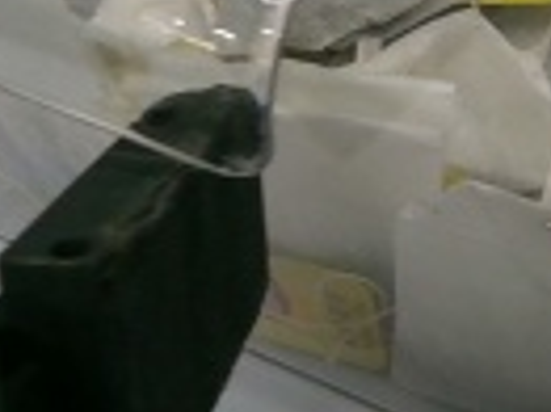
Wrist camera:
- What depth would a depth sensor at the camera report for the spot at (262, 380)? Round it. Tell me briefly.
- The depth of the spot at (262, 380) is 16 centimetres.
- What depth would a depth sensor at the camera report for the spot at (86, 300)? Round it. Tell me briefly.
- The depth of the spot at (86, 300) is 7 centimetres.
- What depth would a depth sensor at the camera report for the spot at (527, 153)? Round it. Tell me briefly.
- The depth of the spot at (527, 153) is 10 centimetres.
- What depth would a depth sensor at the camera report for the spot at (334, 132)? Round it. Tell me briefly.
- The depth of the spot at (334, 132) is 11 centimetres.
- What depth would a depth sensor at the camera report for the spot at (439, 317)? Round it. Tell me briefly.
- The depth of the spot at (439, 317) is 12 centimetres.
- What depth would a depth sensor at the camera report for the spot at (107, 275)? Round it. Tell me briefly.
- The depth of the spot at (107, 275) is 7 centimetres.
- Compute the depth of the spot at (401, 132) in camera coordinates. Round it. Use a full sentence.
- The camera sees the spot at (401, 132) at a depth of 11 centimetres.
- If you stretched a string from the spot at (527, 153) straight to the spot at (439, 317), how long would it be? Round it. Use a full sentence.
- The direct distance between the spot at (527, 153) and the spot at (439, 317) works out to 3 centimetres.
